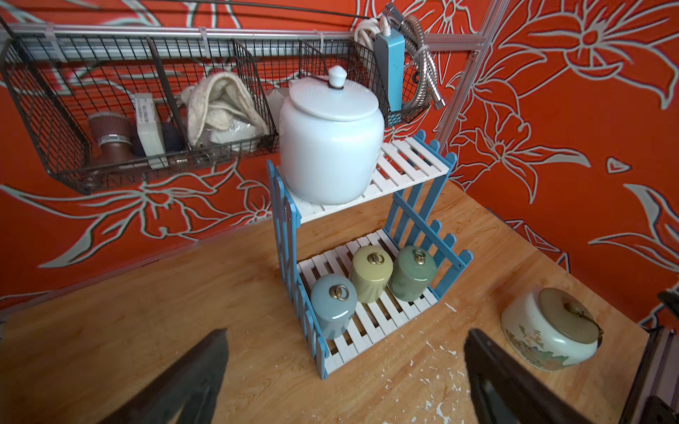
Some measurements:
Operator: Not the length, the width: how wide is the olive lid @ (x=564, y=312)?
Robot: 67 mm
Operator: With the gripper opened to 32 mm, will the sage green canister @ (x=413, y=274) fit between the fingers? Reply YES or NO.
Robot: NO
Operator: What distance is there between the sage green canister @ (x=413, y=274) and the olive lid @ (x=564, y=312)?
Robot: 278 mm
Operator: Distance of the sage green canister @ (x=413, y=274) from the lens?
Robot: 458 mm
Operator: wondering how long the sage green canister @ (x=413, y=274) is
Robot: 109 mm
